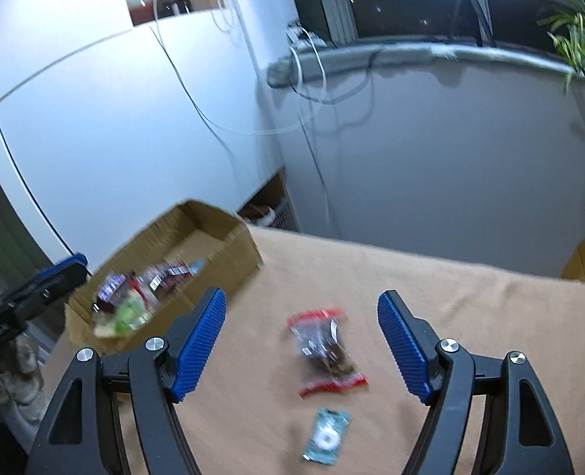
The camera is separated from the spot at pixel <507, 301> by 0.18 meters.
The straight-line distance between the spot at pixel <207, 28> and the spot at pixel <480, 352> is 0.74 meters.
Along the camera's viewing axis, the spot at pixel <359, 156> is 0.64 meters out.
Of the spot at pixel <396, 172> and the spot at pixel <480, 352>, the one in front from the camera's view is the spot at pixel <480, 352>.
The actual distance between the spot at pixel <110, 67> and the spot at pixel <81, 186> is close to 0.22 meters.
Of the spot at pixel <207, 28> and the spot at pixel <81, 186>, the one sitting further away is the spot at pixel <207, 28>.
